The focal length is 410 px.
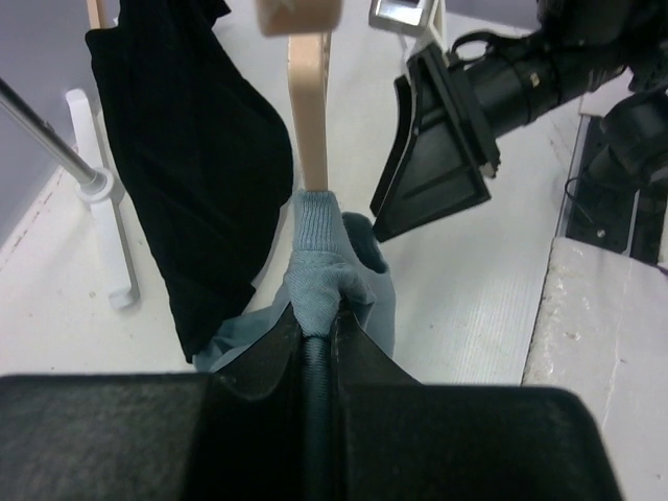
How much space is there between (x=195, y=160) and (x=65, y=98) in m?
0.384

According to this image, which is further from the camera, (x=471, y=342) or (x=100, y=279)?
(x=100, y=279)

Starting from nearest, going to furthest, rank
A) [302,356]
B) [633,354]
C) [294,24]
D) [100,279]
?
[294,24] < [302,356] < [633,354] < [100,279]

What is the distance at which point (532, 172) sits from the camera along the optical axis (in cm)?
56.2

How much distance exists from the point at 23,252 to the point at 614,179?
786mm

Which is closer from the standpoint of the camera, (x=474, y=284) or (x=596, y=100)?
(x=474, y=284)

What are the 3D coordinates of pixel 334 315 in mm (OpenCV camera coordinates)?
(-2, 17, 115)

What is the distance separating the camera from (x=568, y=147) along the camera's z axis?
572 mm

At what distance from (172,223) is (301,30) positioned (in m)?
0.281

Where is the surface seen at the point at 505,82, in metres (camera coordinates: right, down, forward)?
(0.110, -0.114, 0.269)

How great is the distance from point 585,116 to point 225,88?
0.520m

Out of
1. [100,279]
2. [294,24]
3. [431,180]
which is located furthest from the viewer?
[100,279]

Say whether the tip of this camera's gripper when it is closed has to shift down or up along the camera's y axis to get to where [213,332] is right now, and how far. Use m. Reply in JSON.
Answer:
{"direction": "down", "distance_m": 0.065}

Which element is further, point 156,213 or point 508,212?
point 508,212

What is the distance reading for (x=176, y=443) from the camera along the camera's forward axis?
0.038 metres

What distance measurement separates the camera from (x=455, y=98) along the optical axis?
0.245 m

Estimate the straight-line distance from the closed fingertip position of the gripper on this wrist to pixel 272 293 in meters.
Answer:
0.381

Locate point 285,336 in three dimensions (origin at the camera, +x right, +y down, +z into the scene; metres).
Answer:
(-0.014, 0.020, 0.101)

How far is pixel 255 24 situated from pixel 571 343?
683mm

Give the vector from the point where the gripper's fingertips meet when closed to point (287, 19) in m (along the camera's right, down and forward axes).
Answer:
(-0.001, -0.067, -0.076)

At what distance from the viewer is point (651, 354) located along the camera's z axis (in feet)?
1.521

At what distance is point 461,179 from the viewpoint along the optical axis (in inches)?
10.39

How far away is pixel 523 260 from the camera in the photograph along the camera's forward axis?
0.517m

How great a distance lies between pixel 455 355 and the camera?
0.481m

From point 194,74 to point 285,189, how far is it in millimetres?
180

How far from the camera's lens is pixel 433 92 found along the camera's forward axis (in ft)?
0.819

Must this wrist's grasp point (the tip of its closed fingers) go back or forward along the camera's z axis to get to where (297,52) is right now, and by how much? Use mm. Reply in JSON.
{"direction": "back", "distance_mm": 67}
